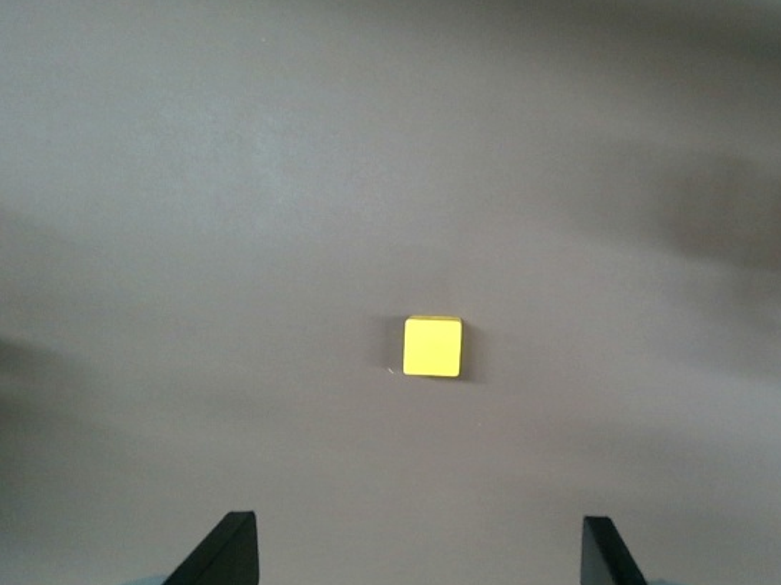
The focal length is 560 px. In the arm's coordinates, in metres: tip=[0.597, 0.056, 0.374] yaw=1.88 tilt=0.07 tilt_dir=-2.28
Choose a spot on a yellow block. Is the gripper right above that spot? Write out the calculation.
Yellow block: at (431, 336)
Going straight down, the gripper lands at: (458, 372)
Error right in the picture ≈ -0.024 m
Error up in the picture ≈ 0.033 m
Picture right, in the arm's axes = (cos(yaw), sin(yaw)) = (cos(1.88), sin(1.88)) = (-0.304, 0.953)
Picture up, in the arm's axes = (-sin(yaw), cos(yaw)) = (-0.953, -0.304)
Move = error right × picture right + error up × picture up = -0.024 × (-0.304, 0.953) + 0.033 × (-0.953, -0.304) = (-0.024, -0.033) m
New position = tip + move = (0.597, 0.056) + (-0.024, -0.033) = (0.573, 0.023) m
Length of the move = √((-0.024)² + (-0.033)²) = 0.041 m
Lined up (within 0.02 m)? 0.041 ≥ 0.02, so no
